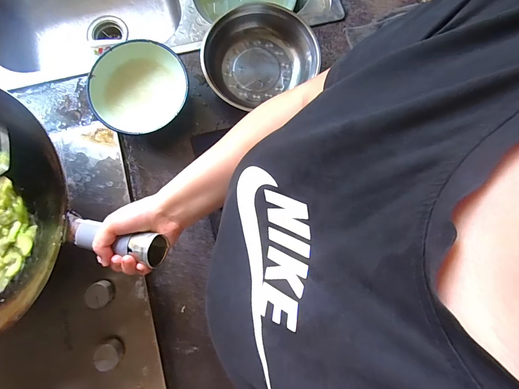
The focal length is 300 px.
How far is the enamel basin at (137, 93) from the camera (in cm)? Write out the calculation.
Edge pixels: (87, 87), (188, 87)
Physical size ≈ 19.5 cm
Size in the image = 188 - 87 = 101 px
Distance from the camera = focal length × physical size / size in the image = 300 × 19.5 / 101 = 57.9 cm
